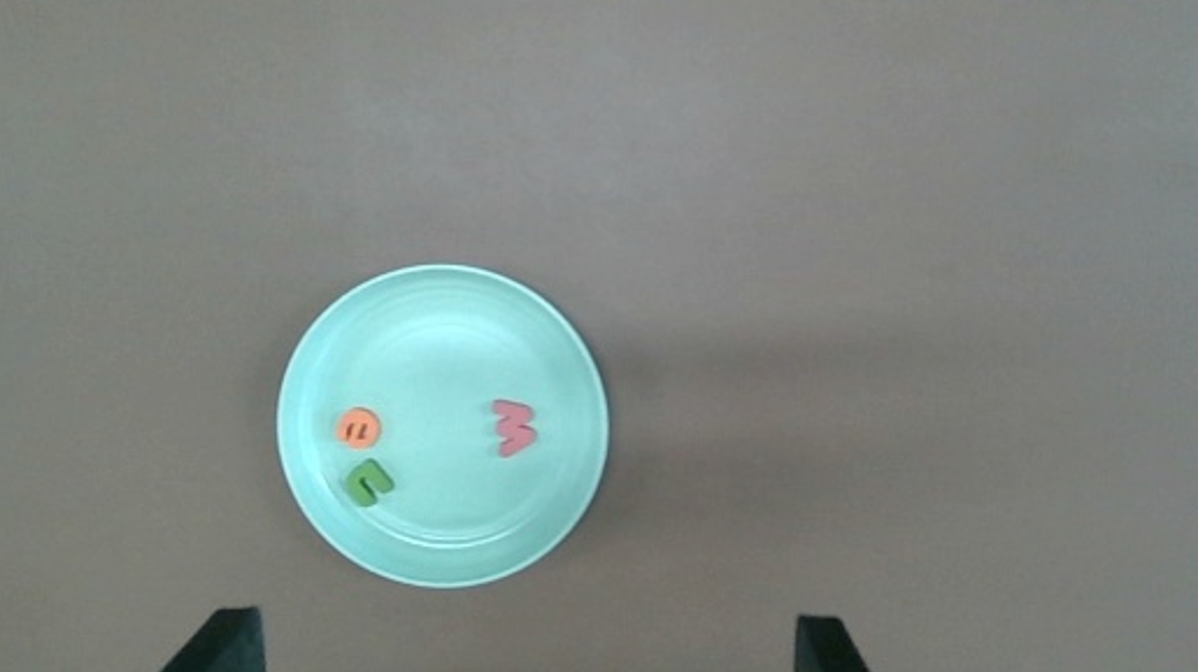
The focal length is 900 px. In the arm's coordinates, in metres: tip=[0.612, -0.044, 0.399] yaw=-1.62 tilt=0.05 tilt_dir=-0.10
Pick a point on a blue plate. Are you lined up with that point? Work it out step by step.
Blue plate: pixel (443, 396)
Going straight down, the gripper lands at: (572, 362)
Gap right in the image ≈ -0.080 m
Gap up in the image ≈ -0.021 m
Image right, in the arm's axes = (cos(yaw), sin(yaw)) = (cos(-1.62), sin(-1.62)) = (-0.049, -0.999)
Image up, in the arm's axes = (-sin(yaw), cos(yaw)) = (0.999, -0.049)
Move = gap right · image right + gap up · image up = -0.080 · (-0.049, -0.999) + (-0.021) · (0.999, -0.049) = (-0.017, 0.081) m
New position = tip + move = (0.612, -0.044) + (-0.017, 0.081) = (0.595, 0.037) m
Distance to move = √((-0.017)² + 0.081²) = 0.083 m
Lined up (within 0.02 m)? 0.083 ≥ 0.02, so no
